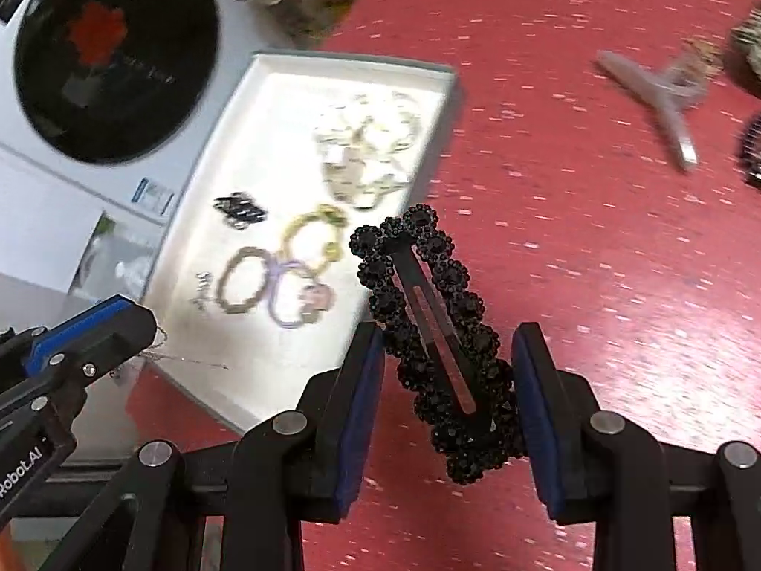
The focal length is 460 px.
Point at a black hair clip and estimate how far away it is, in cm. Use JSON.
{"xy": [467, 404], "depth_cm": 11.1}
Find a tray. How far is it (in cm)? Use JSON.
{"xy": [244, 367], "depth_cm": 31.4}
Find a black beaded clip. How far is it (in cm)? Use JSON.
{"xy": [236, 207], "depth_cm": 33.6}
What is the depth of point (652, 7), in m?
0.319
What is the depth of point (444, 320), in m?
0.119
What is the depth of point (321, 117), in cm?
31.2
